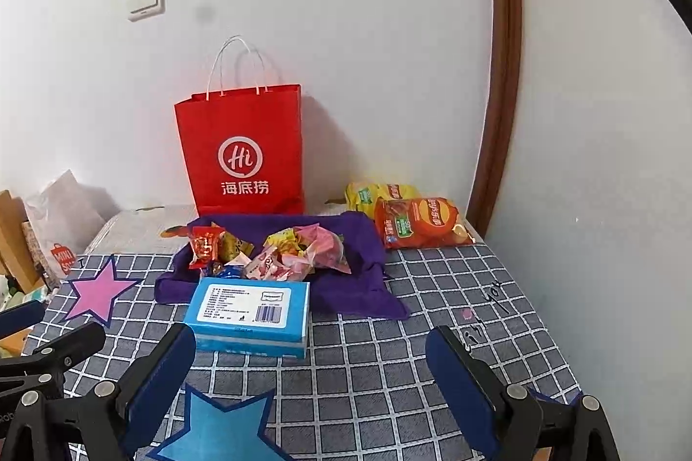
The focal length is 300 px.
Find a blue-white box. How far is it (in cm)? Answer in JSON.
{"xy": [230, 316], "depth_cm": 35.2}
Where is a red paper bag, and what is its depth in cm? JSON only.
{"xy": [241, 138], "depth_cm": 50.5}
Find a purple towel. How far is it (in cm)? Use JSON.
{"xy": [360, 294], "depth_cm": 41.3}
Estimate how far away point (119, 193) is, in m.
0.677
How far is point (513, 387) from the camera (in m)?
0.068
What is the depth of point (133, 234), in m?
0.601
